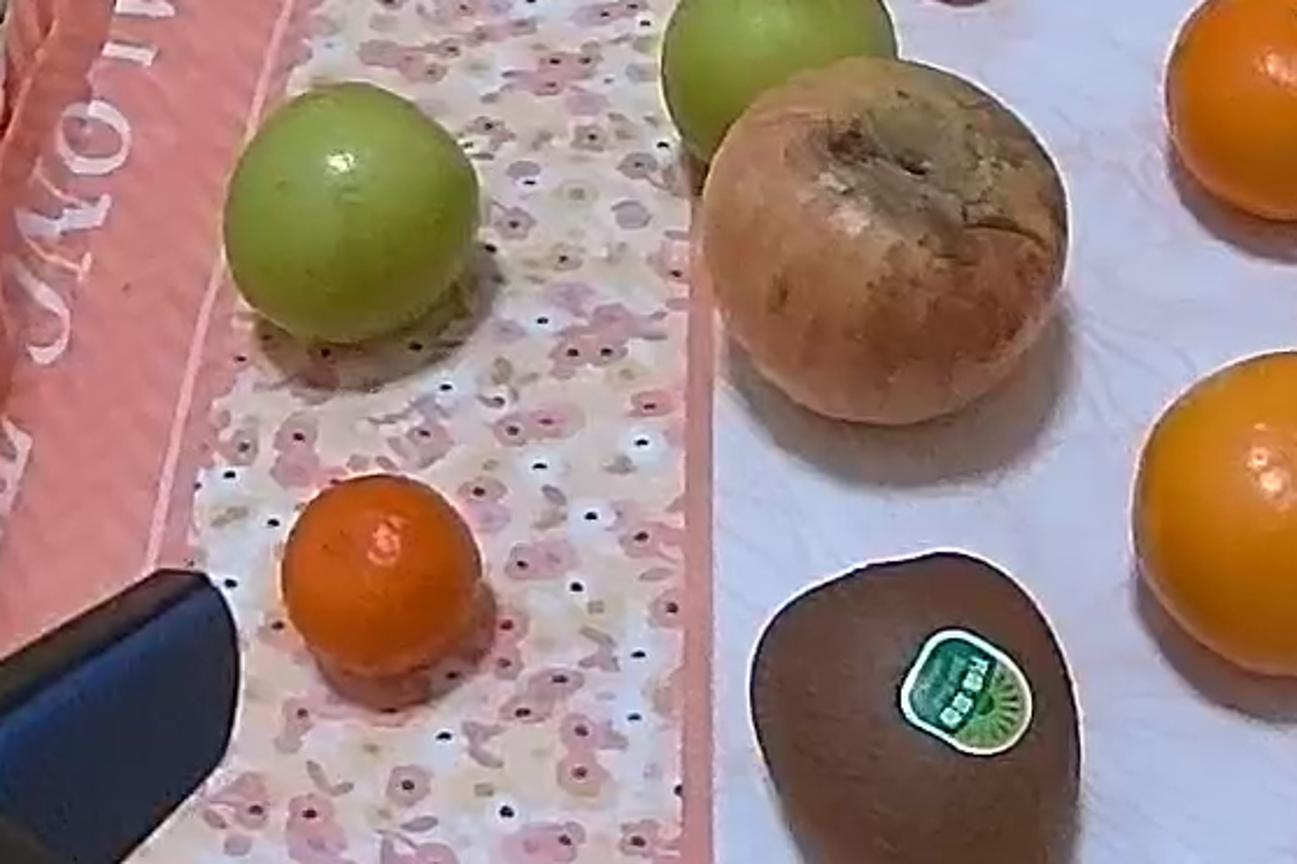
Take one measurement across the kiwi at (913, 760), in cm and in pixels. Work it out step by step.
Physical span ~ 5.1 cm
Opposite edges: (771, 788), (1080, 729)
Apparent span = sqrt((1080 - 771)**2 + (788 - 729)**2) = 315 px
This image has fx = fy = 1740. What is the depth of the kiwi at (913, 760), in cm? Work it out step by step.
Depth = focal length * physical span / apparent span = 1740 * 5.1 / 315 = 28.2 cm
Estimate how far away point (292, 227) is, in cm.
34.5
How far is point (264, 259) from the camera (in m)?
0.346
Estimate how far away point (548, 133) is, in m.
0.417
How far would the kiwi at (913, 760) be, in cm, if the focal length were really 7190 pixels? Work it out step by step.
Depth = focal length * physical span / apparent span = 7190 * 5.1 / 315 = 116.4 cm
